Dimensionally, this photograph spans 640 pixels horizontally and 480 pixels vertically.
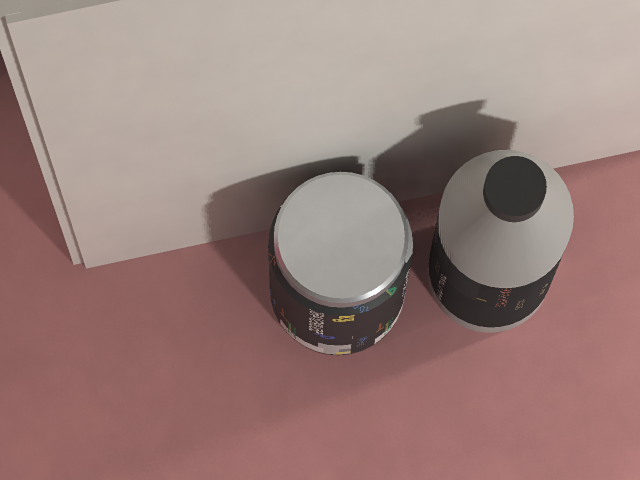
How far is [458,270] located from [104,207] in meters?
0.18

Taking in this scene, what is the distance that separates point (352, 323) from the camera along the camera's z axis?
4.876ft

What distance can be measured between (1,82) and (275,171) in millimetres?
214

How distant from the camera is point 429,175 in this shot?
61.07 inches

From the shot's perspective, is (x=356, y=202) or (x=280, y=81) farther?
(x=356, y=202)

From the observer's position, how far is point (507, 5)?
1273 mm

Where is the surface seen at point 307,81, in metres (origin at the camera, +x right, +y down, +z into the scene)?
(-0.006, -0.072, 1.321)

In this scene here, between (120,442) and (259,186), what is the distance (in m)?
0.17

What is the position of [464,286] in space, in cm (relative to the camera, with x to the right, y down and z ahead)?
(7.4, 2.4, 148.9)

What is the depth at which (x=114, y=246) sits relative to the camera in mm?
1549

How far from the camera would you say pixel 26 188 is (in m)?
1.59

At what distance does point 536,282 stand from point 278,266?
132 mm

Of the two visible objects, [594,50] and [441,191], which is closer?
[594,50]

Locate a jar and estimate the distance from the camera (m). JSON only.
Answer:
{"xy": [339, 263], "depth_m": 1.450}

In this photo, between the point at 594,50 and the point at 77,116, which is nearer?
the point at 77,116

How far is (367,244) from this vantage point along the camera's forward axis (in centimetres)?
145.2

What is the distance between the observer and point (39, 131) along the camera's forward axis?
4.317 ft

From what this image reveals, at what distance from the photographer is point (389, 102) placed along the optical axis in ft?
4.55
